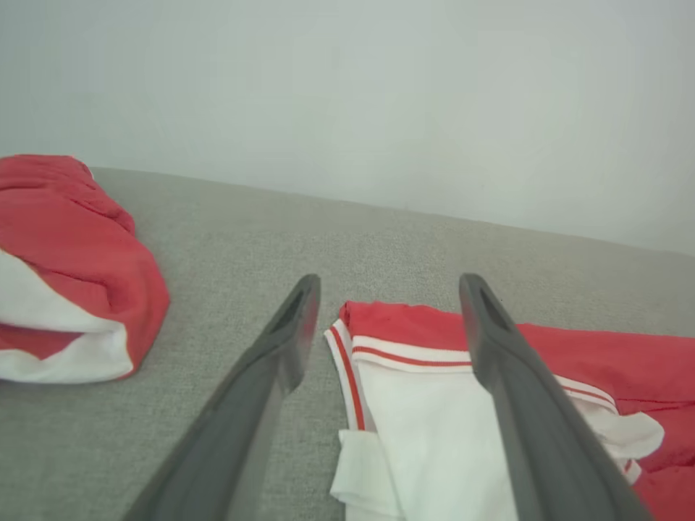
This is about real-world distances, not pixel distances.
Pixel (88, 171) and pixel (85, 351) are 21.1 cm apart.
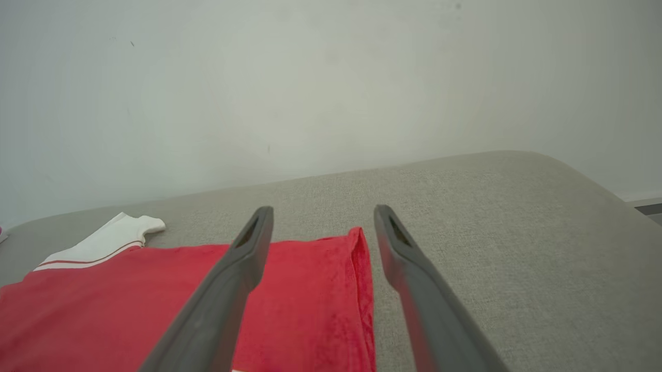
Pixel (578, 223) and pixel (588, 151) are 42.6 cm apart.
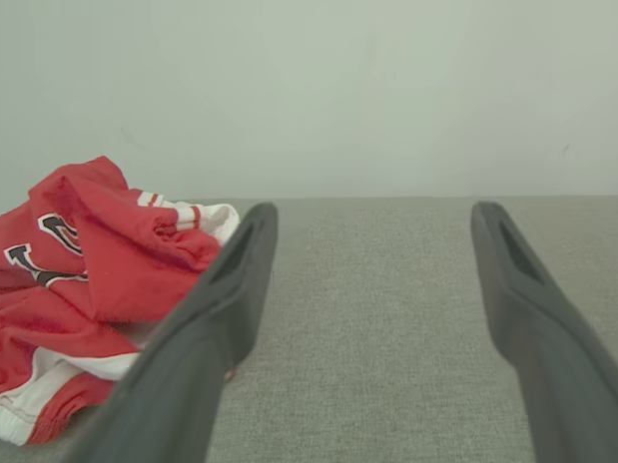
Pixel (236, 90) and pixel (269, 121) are 5.6 cm apart.
